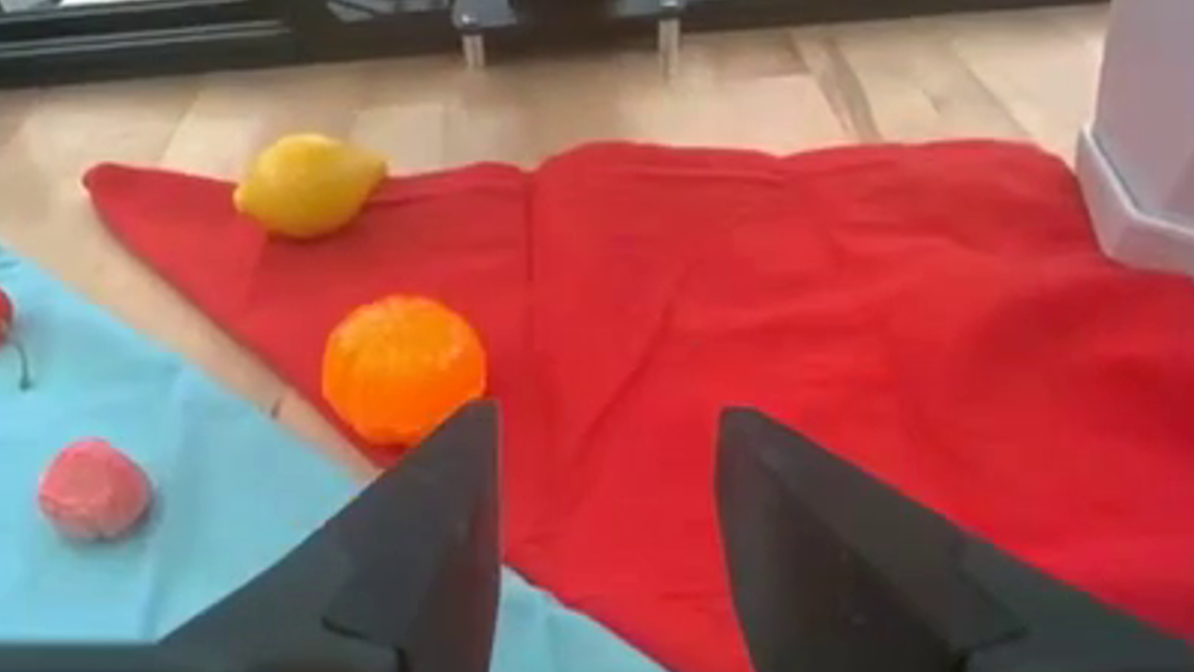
(1) Going by the picture, should the lemon be shifted left or right to make it more off-centre?
Solution: left
(2) If the image were cropped to keep only x < width / 2, would the lemon be cut out?
Solution: no
(3) Which of the lemon or the orange near x=407, y=365 would a wiper moving upward from the image's bottom border reach sooner?
Solution: the orange
